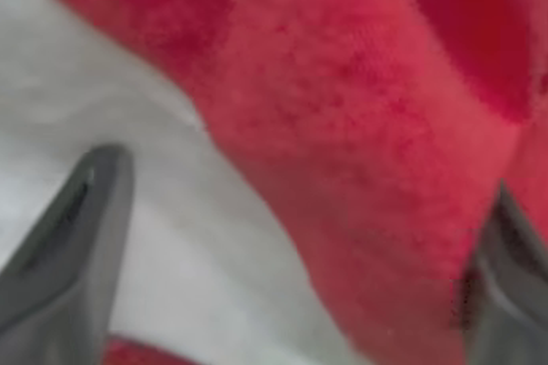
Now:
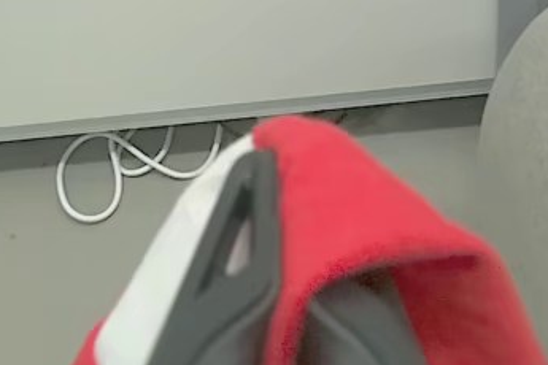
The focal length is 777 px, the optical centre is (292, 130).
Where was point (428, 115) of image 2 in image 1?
out of view
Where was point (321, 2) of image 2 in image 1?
out of view
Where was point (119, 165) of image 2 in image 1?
hidden
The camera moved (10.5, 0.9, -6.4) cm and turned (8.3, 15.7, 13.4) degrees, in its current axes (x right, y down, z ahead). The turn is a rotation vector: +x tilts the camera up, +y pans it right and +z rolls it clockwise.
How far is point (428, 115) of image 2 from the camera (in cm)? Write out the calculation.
Same point in image 1: out of view, so can't triangulate
Estimated depth ≈ 92.9 cm
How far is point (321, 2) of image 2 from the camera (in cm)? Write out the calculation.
Same point in image 1: out of view, so can't triangulate
Estimated depth ≈ 77.7 cm
